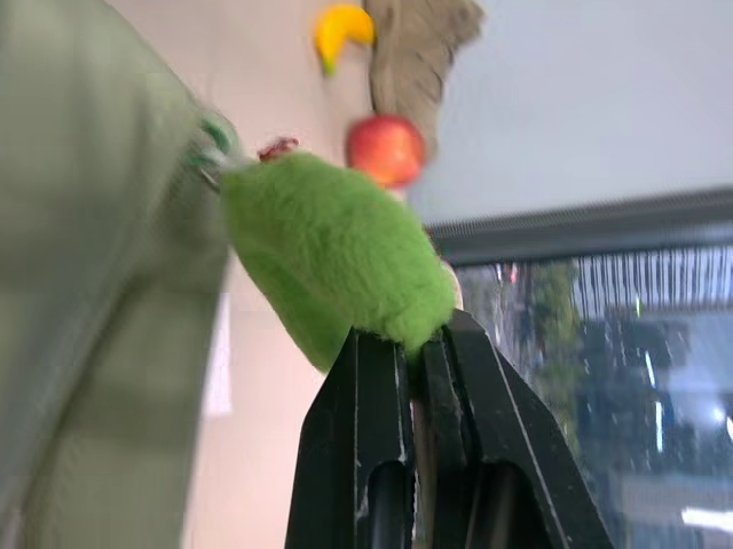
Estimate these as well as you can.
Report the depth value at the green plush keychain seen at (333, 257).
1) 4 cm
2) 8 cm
2) 8 cm

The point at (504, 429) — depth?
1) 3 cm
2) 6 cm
2) 6 cm

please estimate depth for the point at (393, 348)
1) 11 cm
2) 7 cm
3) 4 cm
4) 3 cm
2) 7 cm

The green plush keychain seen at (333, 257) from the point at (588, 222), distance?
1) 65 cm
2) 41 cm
1) 65 cm

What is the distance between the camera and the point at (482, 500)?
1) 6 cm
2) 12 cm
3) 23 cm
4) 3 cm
1) 6 cm

